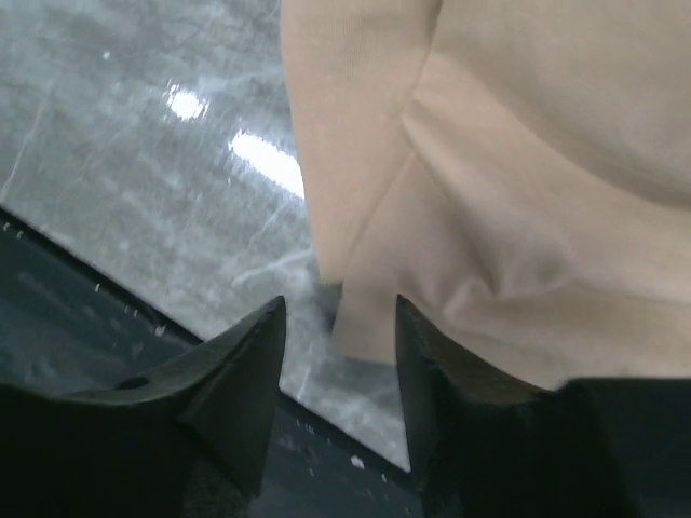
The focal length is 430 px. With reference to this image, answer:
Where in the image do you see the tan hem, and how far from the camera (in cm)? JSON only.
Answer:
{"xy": [367, 325], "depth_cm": 17.0}

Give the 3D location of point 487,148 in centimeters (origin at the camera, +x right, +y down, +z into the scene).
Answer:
(4.6, -3.8, 14.6)

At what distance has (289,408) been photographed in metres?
0.186

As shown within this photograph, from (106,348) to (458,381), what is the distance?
0.173 meters

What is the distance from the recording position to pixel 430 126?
147 mm

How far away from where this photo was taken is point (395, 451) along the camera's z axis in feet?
0.604

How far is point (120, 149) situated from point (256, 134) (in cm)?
5.8

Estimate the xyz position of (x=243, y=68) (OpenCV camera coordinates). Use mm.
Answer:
(-40, -68, 152)

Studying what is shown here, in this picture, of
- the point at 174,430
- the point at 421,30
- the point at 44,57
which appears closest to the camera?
the point at 174,430

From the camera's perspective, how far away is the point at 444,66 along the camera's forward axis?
0.465ft

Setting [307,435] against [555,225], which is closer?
[555,225]

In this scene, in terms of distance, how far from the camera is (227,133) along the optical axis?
159 millimetres

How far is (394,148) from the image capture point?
15.1 cm

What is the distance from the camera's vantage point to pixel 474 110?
0.472 ft

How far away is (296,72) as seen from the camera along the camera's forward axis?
0.150 meters

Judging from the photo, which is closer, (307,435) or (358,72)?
(358,72)

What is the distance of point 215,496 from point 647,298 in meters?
0.153

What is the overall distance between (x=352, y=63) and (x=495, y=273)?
91mm
